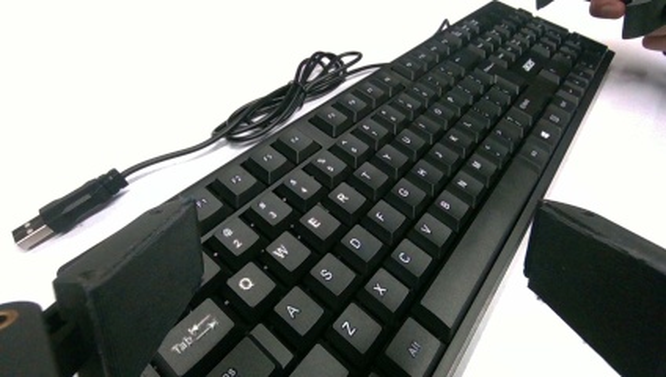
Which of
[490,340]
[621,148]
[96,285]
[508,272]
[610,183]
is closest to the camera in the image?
[96,285]

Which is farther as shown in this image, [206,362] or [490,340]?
[490,340]

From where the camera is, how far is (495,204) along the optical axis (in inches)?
6.67

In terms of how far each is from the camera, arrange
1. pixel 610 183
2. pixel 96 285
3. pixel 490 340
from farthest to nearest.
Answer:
pixel 610 183 → pixel 490 340 → pixel 96 285

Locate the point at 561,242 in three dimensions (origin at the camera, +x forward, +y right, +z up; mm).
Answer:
(71, 48, -11)

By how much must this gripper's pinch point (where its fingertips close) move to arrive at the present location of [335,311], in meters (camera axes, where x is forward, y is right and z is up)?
(0.013, -0.009, -0.038)

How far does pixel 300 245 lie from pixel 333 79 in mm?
143

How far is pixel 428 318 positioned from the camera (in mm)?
129

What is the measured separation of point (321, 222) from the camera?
0.146 metres

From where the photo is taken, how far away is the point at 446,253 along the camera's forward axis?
15.2 centimetres

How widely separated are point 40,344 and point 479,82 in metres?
0.260

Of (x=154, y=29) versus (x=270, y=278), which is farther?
(x=154, y=29)

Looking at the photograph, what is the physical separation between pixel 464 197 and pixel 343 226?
0.066m

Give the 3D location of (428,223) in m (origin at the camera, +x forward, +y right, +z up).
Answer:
(0.154, 0.043, -0.016)

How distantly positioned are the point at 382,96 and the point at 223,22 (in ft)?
0.564

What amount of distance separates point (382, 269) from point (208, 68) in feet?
0.638

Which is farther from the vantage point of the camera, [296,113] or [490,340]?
[296,113]

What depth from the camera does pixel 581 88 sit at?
0.851 ft

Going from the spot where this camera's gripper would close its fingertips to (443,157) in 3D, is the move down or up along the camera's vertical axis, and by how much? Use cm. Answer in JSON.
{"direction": "up", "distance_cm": 2.4}

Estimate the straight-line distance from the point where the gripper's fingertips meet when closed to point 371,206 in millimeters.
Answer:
49

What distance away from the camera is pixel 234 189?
0.149 m

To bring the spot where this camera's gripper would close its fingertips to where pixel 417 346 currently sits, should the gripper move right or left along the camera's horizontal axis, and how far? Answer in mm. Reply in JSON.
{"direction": "right", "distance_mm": 20}

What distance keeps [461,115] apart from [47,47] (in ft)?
0.934

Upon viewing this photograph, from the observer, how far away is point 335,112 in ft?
0.631

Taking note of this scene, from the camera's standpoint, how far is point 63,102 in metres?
0.202

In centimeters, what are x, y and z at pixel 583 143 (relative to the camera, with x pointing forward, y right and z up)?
(23.8, 17.6, 3.2)

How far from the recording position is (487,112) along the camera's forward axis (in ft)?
0.716
